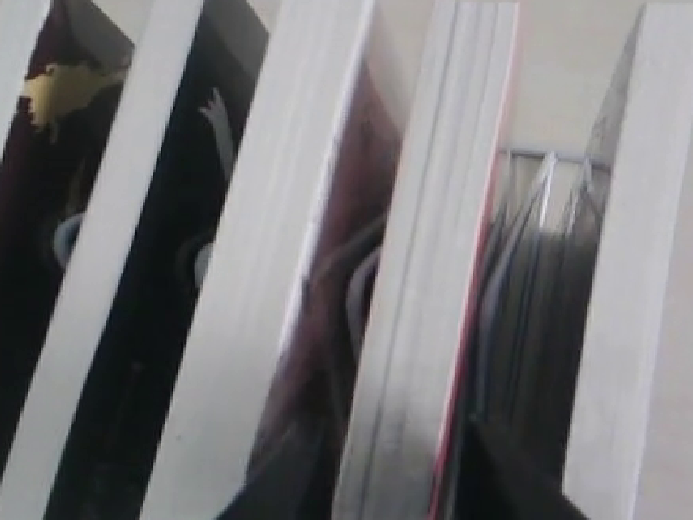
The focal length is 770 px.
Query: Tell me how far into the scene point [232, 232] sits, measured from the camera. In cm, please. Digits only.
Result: 14.4
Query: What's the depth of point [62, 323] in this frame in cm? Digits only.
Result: 15.2
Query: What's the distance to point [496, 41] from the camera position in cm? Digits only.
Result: 13.7
